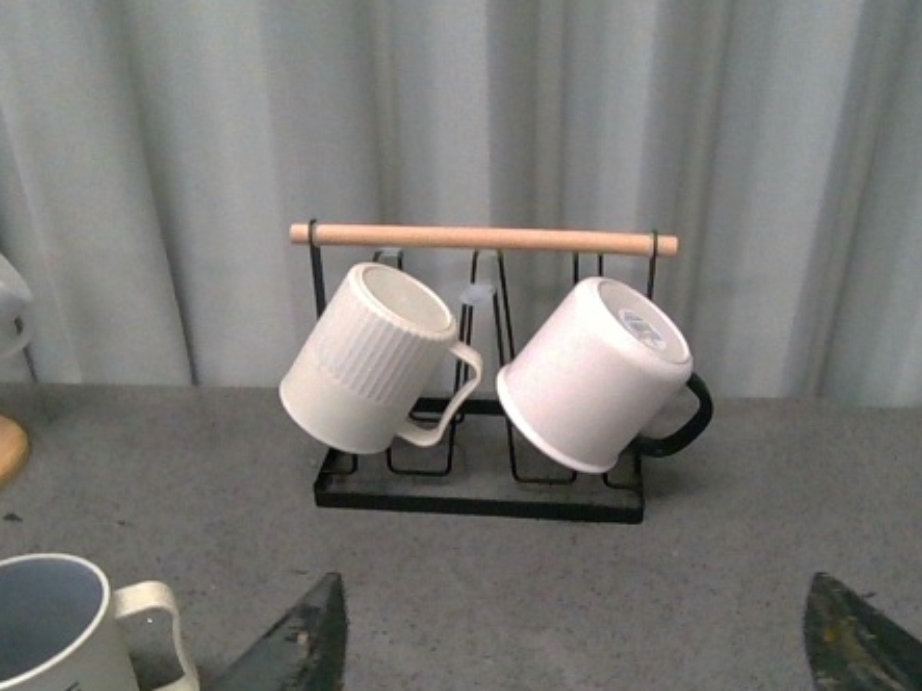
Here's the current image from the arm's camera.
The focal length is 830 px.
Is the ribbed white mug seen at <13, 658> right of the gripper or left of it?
left

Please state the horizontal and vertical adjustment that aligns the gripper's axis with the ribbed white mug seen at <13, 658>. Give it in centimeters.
left: 23.1cm, down: 22.2cm

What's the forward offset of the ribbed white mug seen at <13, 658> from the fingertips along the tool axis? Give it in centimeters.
19.5cm

